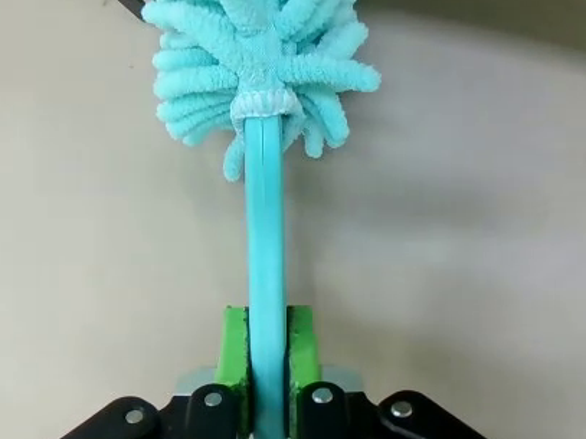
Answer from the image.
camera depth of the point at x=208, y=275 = 217 millimetres
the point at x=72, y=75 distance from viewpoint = 230 millimetres
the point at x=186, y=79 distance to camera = 127 millimetres
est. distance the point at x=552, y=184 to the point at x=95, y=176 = 199 millimetres
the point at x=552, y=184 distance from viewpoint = 193 millimetres
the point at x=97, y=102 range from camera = 228 millimetres
